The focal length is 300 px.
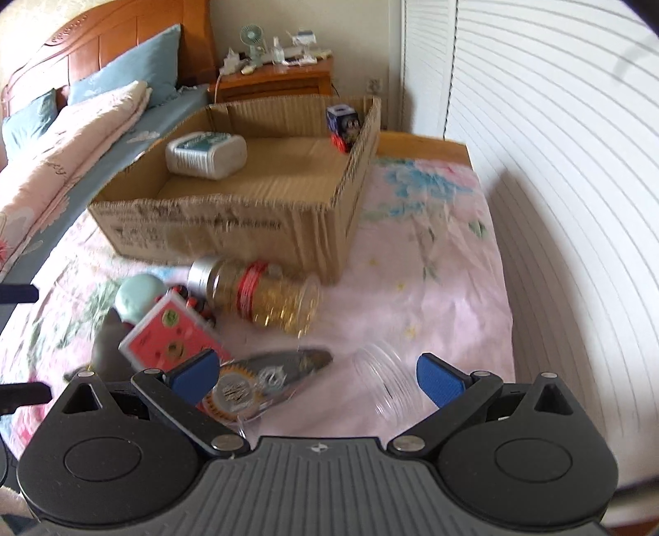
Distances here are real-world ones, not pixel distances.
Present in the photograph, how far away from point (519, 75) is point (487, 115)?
5.60 inches

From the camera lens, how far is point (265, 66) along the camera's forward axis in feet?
3.464

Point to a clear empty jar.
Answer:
(391, 383)

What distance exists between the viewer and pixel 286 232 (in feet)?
0.667

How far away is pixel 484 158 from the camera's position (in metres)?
0.485

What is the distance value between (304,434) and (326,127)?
36.5 cm

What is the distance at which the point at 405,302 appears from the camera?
0.745 ft

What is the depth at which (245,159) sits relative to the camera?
351 mm

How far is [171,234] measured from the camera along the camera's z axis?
0.776 feet

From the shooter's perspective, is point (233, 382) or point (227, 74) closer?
point (233, 382)

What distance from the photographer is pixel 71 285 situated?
282mm

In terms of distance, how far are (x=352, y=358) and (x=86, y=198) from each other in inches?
30.05

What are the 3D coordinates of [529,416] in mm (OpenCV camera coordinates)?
(51, 33, 57)

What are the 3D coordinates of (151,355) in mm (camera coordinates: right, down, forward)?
(-109, 47, 175)

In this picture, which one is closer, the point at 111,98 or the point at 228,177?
the point at 228,177

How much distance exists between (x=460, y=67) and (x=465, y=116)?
12.1cm

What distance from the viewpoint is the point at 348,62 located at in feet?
3.944

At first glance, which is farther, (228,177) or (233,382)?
(228,177)
